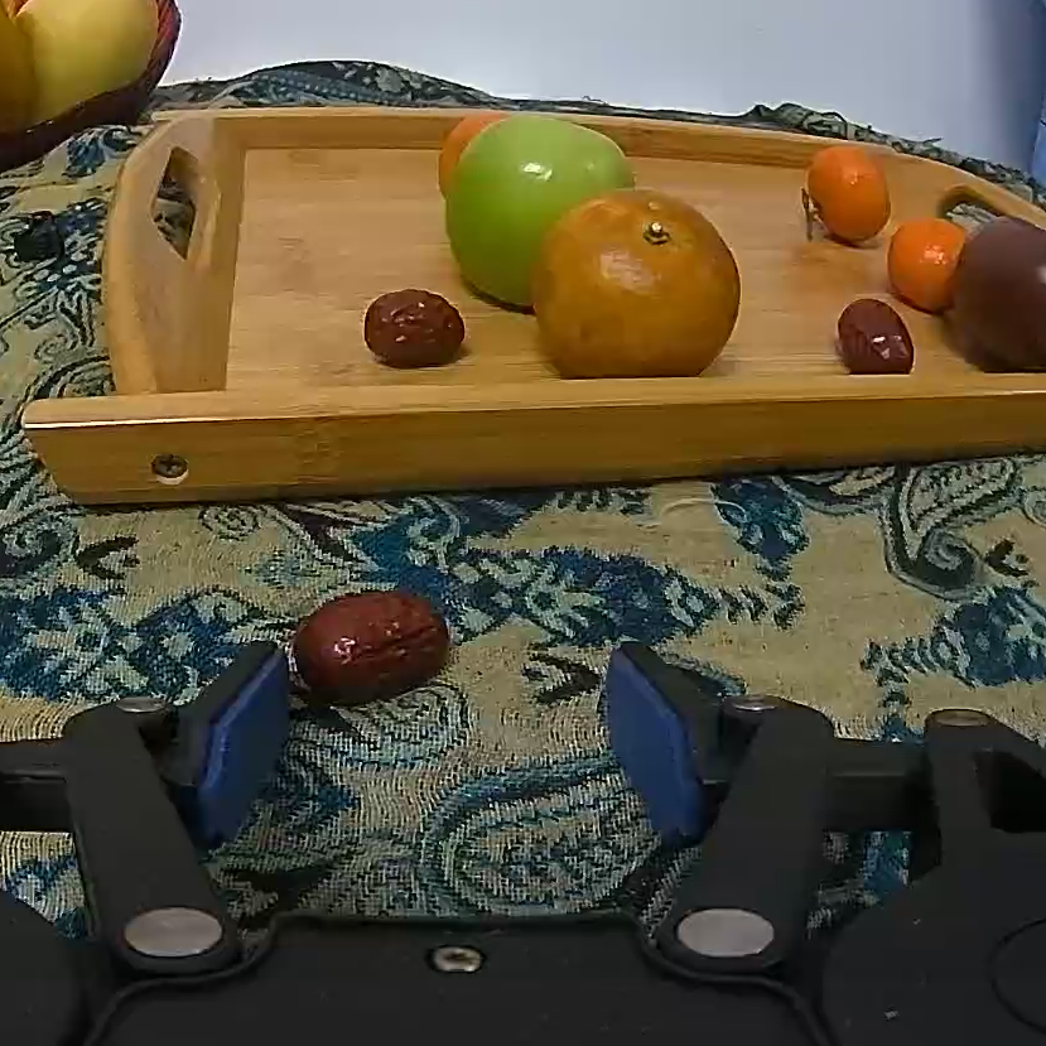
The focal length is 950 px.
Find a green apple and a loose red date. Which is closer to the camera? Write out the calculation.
Green apple: pixel (521, 194), depth ≈ 26.6 cm
Loose red date: pixel (372, 647), depth ≈ 16.9 cm
Compare the depths: 16.9 < 26.6
Closer to the camera: loose red date
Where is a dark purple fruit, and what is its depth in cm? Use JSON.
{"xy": [1042, 295], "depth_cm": 25.5}
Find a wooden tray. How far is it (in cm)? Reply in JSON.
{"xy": [584, 444], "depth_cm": 22.2}
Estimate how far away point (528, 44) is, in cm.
71.1
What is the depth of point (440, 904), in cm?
14.6
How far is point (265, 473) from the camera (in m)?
0.211
